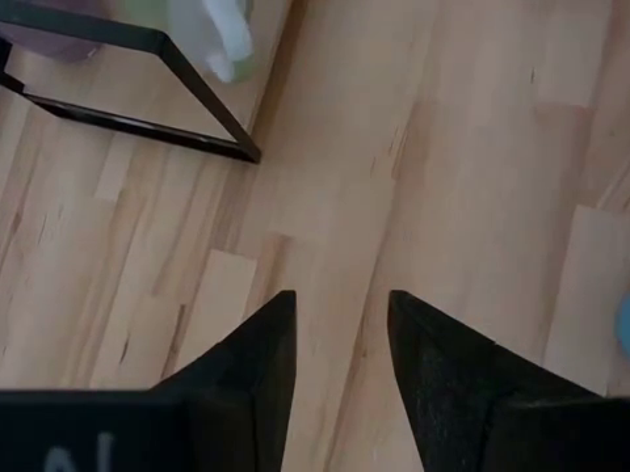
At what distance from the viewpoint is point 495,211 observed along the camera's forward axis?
0.33 metres

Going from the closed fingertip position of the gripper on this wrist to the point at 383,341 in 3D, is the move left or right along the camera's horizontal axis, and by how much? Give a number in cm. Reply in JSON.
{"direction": "right", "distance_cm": 4.5}

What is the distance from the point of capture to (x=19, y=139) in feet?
1.28

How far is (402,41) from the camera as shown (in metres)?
0.36

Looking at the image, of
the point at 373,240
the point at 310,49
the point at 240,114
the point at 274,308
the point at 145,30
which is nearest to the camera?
the point at 274,308

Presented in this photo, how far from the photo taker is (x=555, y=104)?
13.41 inches

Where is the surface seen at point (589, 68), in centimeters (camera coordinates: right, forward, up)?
(22.0, 34.1, 13.4)

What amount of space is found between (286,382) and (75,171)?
37.3 cm

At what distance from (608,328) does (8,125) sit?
0.54 meters

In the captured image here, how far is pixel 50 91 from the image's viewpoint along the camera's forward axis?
0.34 metres

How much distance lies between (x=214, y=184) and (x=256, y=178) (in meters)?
0.04

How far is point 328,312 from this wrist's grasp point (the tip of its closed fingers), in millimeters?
232

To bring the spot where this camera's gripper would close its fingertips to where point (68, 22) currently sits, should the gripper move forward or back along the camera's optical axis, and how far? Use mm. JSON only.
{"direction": "forward", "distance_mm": 80}

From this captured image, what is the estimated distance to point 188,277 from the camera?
354 mm

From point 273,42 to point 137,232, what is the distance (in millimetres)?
194

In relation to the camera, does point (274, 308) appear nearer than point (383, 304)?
Yes

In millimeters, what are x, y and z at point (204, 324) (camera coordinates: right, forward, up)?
(-91, 347, -73)

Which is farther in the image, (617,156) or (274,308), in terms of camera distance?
(617,156)

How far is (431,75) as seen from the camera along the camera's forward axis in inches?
13.97

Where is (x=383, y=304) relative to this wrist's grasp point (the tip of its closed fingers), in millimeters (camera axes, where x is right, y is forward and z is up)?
(45, 225, -34)

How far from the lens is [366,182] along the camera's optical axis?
349mm

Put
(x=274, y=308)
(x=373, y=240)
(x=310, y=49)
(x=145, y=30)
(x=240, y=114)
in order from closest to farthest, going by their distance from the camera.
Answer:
(x=274, y=308) → (x=145, y=30) → (x=240, y=114) → (x=373, y=240) → (x=310, y=49)

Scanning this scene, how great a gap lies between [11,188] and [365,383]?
36.1cm

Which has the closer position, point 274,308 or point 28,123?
point 274,308

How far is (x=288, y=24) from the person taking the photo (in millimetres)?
375

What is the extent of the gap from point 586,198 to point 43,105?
445mm

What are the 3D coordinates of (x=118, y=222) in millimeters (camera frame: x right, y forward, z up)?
(-172, 368, 12)
